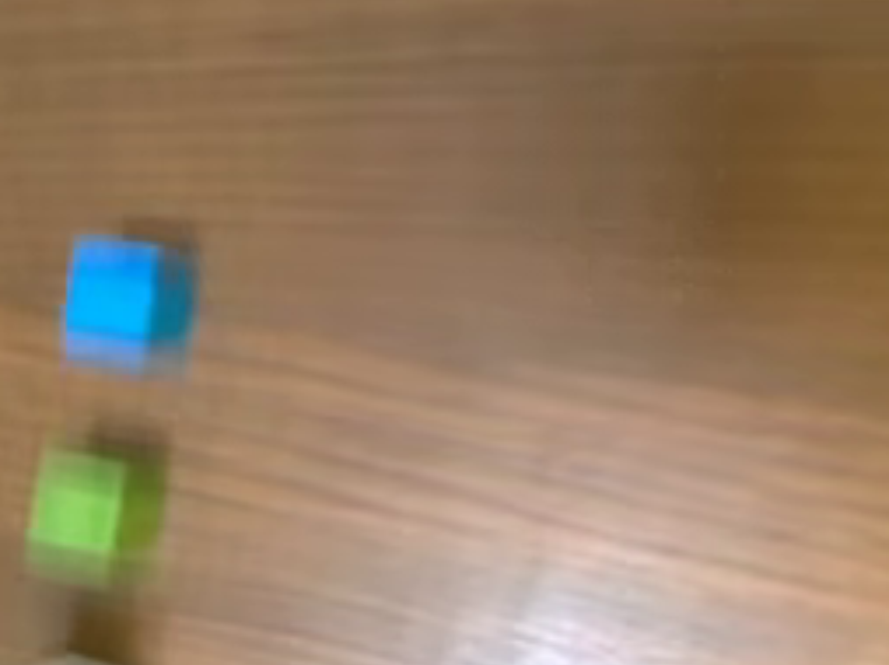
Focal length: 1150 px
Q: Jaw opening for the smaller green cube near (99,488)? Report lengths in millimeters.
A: 35 millimeters
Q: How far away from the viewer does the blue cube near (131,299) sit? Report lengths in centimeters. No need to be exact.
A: 33 centimeters
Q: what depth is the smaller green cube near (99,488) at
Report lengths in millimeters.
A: 335 millimeters
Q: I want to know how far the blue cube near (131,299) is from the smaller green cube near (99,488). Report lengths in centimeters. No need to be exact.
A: 6 centimeters
